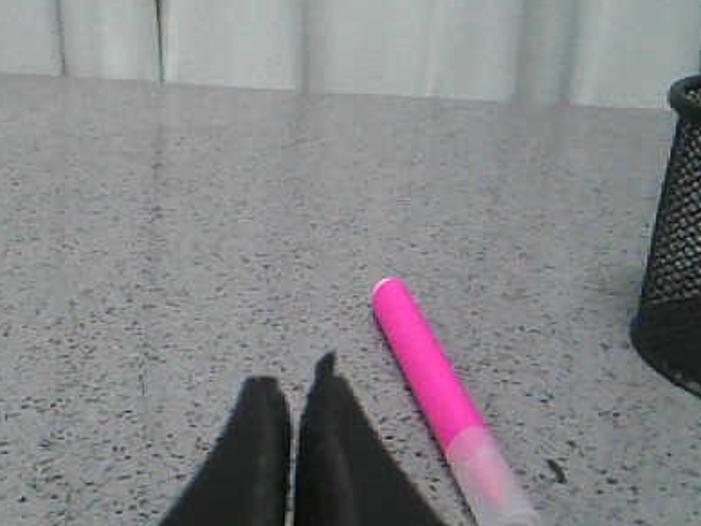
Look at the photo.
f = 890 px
- Give me the depth of the pink pen at (447, 409). No need to be exact.
- about 275mm
- Give me the depth of point (483, 89). No need to be exact.
- about 661mm
- Give me the depth of point (254, 188). No need to be exact.
- about 462mm
- Give me the depth of point (256, 15). No need to be exact.
- about 628mm
